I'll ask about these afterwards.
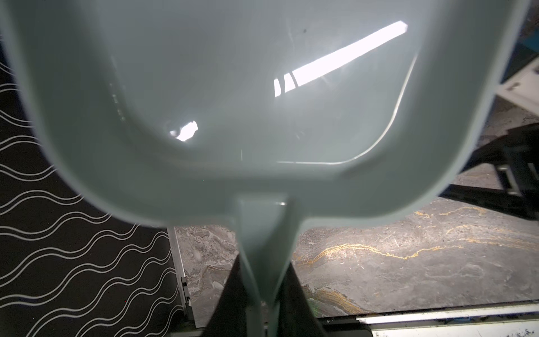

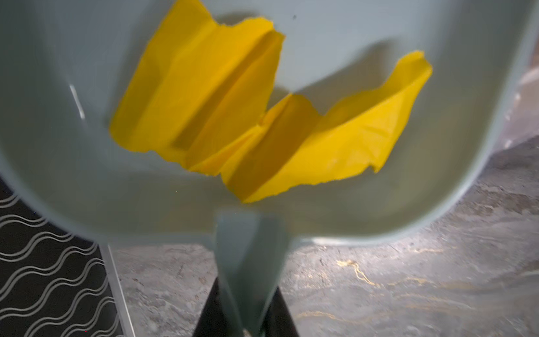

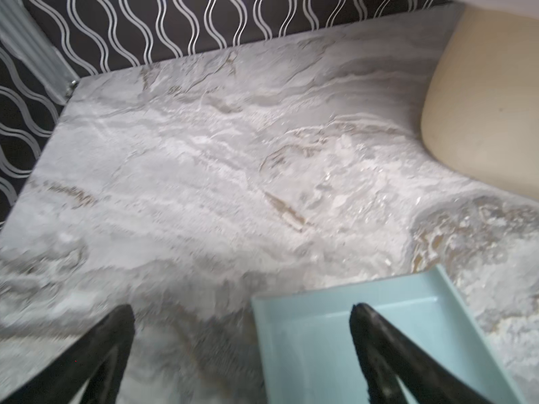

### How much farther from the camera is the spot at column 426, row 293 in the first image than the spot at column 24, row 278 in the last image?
10.0 centimeters

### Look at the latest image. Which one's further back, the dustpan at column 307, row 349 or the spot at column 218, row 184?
The spot at column 218, row 184

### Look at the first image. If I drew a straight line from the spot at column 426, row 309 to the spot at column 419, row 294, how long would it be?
2.3 centimeters

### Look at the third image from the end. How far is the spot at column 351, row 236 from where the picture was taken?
31.2 centimeters

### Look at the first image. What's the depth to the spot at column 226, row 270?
38.0 centimeters

